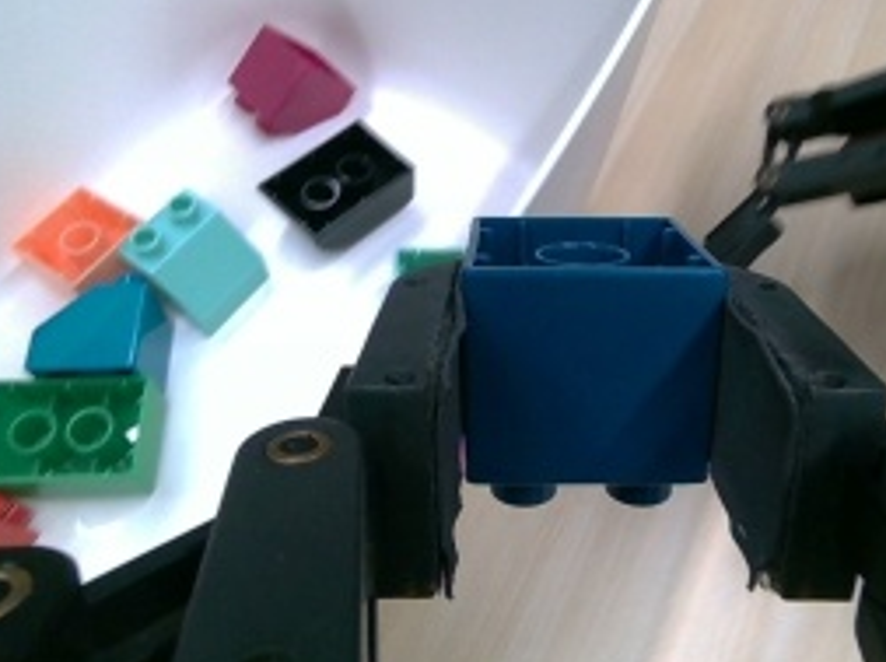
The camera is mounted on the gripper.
A string stretched from the maroon brick at pixel (292, 78) to the light turquoise brick at pixel (197, 250) would measure eighty-three millimetres.
Comparing how far the light turquoise brick at pixel (197, 250) and the maroon brick at pixel (292, 78) are from the camera, the farther is the maroon brick.
The Euclidean distance from the dark blue brick at pixel (590, 373) to the green brick at pixel (68, 432) measures one hundred ninety-two millimetres.
As the crow flies, the black brick at pixel (341, 183) to the orange brick at pixel (78, 232) is eighty-nine millimetres.
In camera coordinates, the orange brick at pixel (78, 232) has a depth of two hundred fifty-five millimetres.
